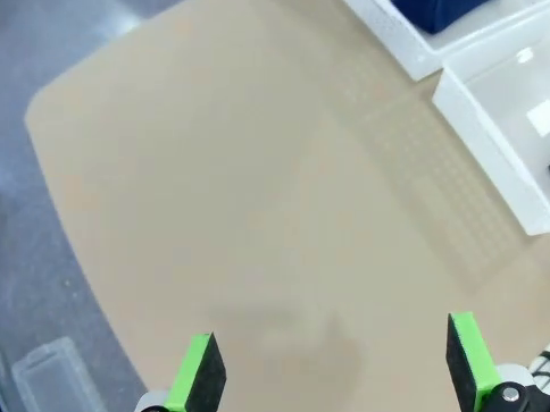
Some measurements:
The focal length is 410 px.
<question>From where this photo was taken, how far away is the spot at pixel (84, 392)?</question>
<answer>About 124.4 centimetres from the camera.</answer>
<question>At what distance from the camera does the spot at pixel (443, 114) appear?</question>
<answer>That's 43.3 centimetres.</answer>
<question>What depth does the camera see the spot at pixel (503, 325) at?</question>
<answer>It's roughly 37.8 centimetres from the lens.</answer>
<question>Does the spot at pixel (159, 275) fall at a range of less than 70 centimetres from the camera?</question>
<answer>Yes.</answer>
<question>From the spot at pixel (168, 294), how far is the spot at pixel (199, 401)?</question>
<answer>About 29.8 centimetres apart.</answer>
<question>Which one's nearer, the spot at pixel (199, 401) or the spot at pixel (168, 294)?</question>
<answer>That's the spot at pixel (199, 401).</answer>
